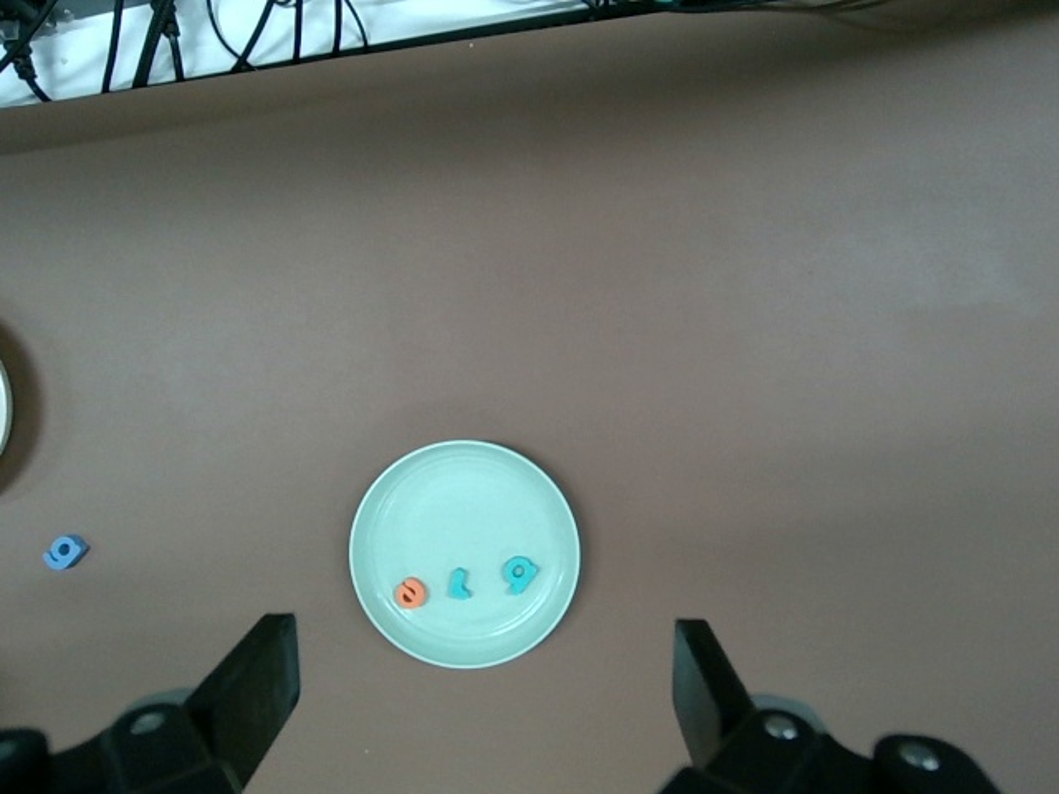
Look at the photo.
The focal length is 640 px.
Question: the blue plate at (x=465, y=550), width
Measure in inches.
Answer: Roughly 7.8in.

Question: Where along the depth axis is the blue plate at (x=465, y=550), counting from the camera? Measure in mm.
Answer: Roughly 570mm.

